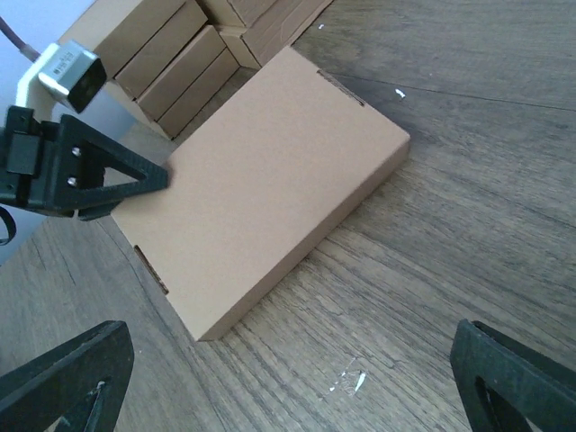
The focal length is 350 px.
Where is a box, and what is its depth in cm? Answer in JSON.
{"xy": [294, 150], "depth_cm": 25.5}
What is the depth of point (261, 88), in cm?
27.8
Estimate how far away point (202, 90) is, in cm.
44.8
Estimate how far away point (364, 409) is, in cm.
19.3
